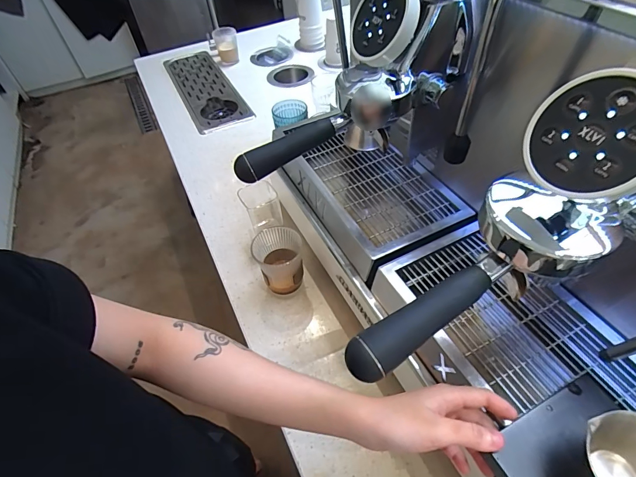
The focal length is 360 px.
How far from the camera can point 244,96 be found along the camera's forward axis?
120.2 cm

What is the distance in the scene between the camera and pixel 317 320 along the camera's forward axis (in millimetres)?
601

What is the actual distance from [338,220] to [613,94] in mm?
353

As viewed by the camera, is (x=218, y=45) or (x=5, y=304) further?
(x=218, y=45)

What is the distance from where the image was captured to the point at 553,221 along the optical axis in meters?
0.326

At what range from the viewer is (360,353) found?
0.270m

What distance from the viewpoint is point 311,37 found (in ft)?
4.183

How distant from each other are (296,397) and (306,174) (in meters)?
0.364

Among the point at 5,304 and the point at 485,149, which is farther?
the point at 485,149

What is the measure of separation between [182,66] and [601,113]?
4.248 ft

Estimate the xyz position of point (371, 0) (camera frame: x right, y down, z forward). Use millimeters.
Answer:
(56, -250, 382)

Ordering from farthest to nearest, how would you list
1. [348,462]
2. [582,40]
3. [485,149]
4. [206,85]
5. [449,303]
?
[206,85], [485,149], [348,462], [582,40], [449,303]

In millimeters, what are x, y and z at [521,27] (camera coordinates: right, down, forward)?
(233, -242, 419)

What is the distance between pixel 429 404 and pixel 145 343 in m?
0.258

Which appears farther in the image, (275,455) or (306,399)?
(275,455)

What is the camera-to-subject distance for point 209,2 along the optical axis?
2314 mm

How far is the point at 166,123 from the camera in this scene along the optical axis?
1.034 meters

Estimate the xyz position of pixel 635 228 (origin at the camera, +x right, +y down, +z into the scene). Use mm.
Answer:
(260, -8, 298)

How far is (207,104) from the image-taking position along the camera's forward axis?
1098 millimetres

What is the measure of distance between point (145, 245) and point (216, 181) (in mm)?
1159

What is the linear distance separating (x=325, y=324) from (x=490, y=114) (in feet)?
1.324

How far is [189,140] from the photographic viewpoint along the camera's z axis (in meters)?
0.971

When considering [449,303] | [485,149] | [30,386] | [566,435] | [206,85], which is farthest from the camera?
[206,85]
